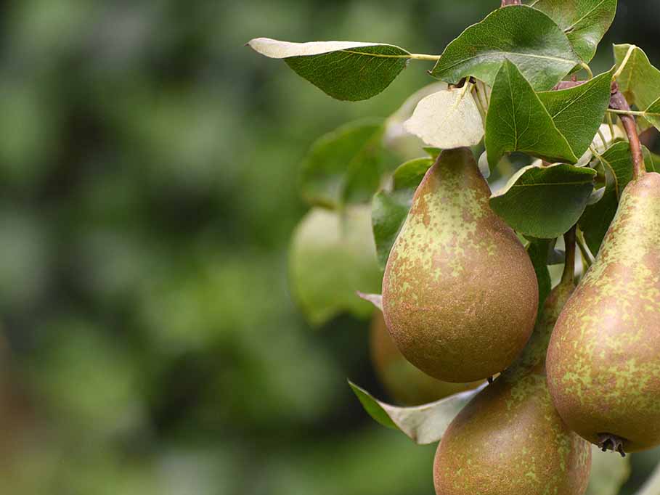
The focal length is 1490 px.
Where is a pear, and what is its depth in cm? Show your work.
Pixel: (631, 330)
Opposite edges: (618, 450), (652, 173)
Size in pixels = √((652 - 618)² + (450 - 173)²) = 279 px
True size ≈ 10.2 cm
Depth = focal length · true size / size in pixels = 1490 · 10.2 / 279 = 54.5 cm
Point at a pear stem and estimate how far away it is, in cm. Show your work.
Pixel: (629, 130)
Opposite edges: (613, 82), (642, 175)
Size in pixels = √((642 - 613)² + (175 - 82)²) = 97 px
True size ≈ 3.8 cm
Depth = focal length · true size / size in pixels = 1490 · 3.8 / 97 = 58.4 cm
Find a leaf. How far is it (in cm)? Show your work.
Pixel: (339, 64)
Opposite edges: (248, 45), (398, 73)
Size in pixels = √((398 - 248)² + (73 - 45)²) = 153 px
True size ≈ 6.1 cm
Depth = focal length · true size / size in pixels = 1490 · 6.1 / 153 = 59.4 cm
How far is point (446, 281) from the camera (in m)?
0.56
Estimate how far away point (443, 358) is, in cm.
56.4
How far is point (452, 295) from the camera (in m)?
0.56
